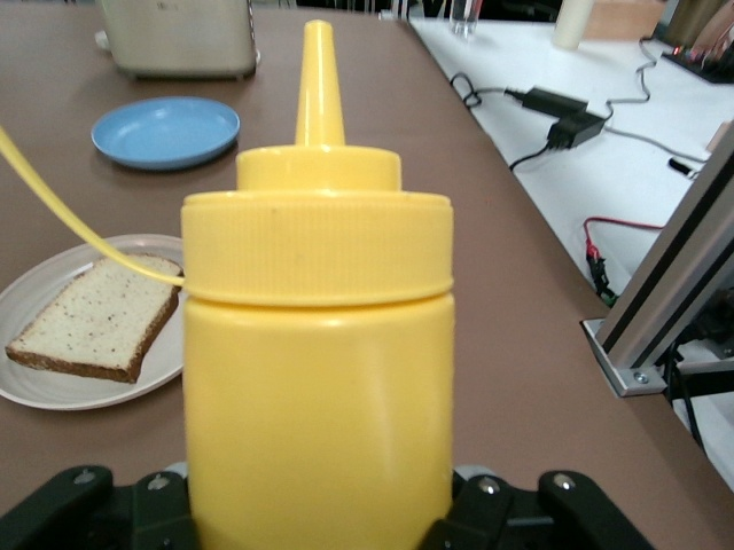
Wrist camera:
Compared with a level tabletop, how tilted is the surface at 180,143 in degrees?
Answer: 2
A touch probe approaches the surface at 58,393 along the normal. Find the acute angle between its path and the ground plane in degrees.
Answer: 68
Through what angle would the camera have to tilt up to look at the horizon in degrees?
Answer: 43
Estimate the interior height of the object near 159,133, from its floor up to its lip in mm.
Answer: 19
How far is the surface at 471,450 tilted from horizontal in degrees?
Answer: 0
